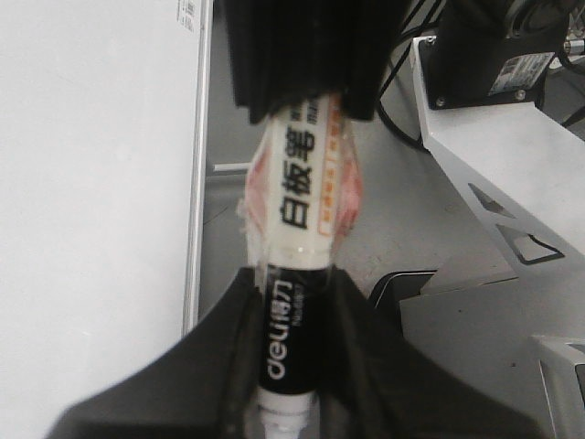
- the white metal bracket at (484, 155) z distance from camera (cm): 41.9
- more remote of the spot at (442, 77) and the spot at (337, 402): spot at (442, 77)
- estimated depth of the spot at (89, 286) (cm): 36.0
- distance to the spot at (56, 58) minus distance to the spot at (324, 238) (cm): 28.2
